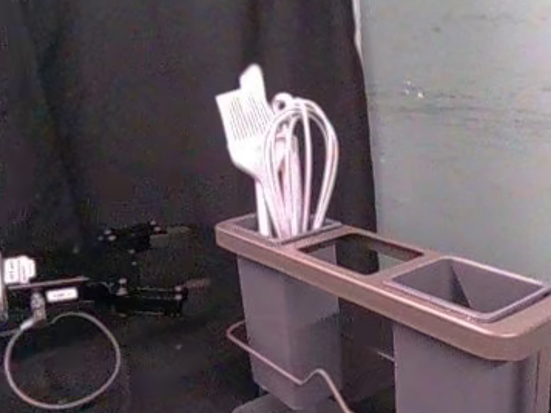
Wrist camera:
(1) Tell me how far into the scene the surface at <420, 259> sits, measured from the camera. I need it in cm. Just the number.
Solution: 31.4
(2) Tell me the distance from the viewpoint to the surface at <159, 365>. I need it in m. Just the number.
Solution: 0.555
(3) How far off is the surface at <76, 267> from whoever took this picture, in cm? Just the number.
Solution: 48.6
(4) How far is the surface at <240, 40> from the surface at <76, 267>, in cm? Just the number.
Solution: 57.7
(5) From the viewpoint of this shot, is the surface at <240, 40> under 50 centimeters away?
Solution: no
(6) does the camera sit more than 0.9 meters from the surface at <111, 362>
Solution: no
